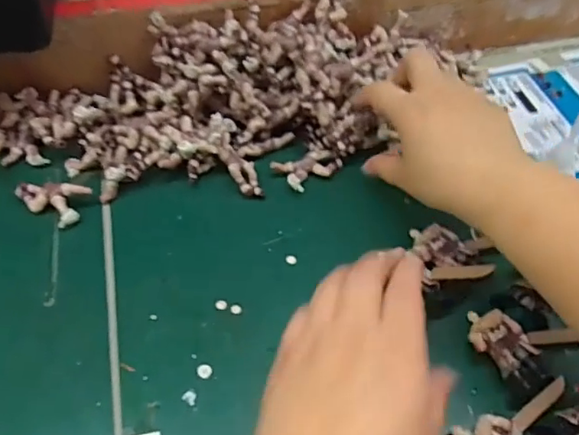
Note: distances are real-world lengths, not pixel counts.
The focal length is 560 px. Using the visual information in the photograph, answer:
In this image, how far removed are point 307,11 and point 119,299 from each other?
0.283 m

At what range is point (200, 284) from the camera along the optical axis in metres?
0.395

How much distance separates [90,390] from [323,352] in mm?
168

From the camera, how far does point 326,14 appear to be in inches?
18.33

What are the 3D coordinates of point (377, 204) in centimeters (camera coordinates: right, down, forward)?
(6.9, -1.0, 43.5)

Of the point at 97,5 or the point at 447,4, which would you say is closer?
the point at 97,5

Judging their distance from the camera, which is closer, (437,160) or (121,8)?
(437,160)

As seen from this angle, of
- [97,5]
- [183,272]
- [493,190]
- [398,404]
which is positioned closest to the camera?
[398,404]

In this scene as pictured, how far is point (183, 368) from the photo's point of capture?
0.353 meters

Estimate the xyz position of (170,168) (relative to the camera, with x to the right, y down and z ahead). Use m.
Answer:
(-0.094, -0.039, 0.447)

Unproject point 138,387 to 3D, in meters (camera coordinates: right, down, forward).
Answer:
(-0.093, 0.105, 0.345)

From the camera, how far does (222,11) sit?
1.516 ft

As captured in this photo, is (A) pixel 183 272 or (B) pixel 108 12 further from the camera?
(B) pixel 108 12

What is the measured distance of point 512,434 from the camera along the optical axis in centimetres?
31.6

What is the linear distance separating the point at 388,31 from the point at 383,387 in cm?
37.4

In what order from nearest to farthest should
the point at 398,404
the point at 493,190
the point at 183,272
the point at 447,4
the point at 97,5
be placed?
the point at 398,404, the point at 493,190, the point at 183,272, the point at 97,5, the point at 447,4

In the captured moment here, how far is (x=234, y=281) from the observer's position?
39.5cm

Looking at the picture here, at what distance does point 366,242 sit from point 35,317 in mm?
234

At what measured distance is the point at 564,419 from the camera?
31.5cm

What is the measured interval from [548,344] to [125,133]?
347mm

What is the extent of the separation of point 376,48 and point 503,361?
0.290 metres

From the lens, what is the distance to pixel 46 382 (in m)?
0.345

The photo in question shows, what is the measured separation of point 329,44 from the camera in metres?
0.472
